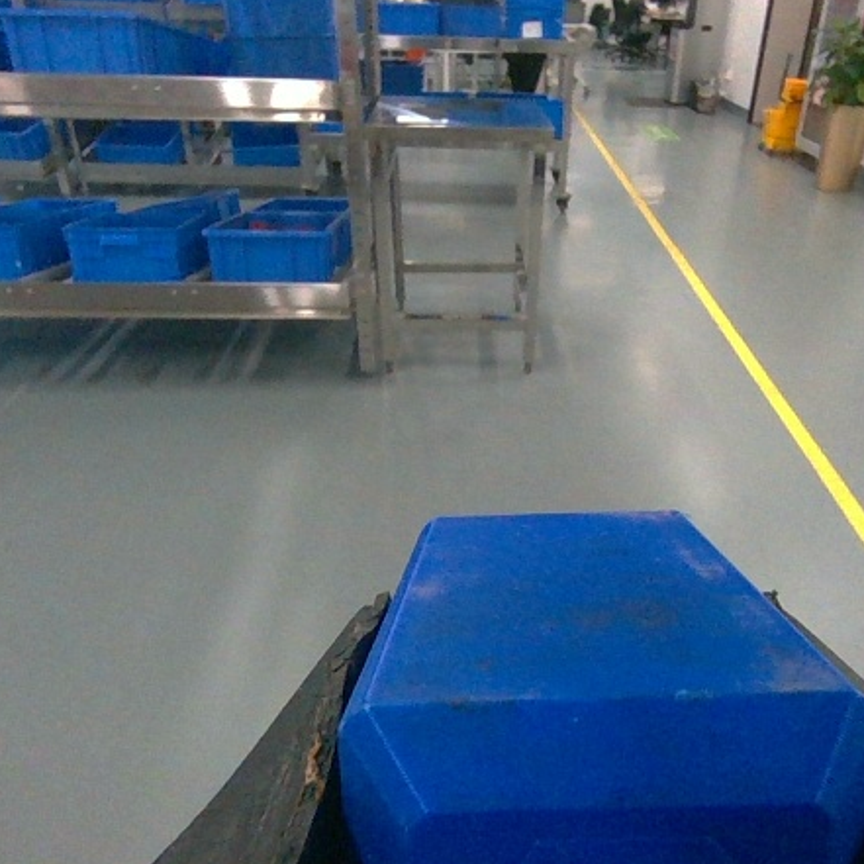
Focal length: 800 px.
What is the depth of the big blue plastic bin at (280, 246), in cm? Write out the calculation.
Actual size ≈ 35.3 cm
Opposite edges: (210, 246), (337, 246)
Size in the image = 337 − 210 = 127 px
Distance = focal length × actual size / size in the image = 800 × 35.3 / 127 = 222.4 cm
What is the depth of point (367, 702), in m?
0.070
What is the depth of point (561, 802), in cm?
6.1
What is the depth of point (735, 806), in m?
0.063
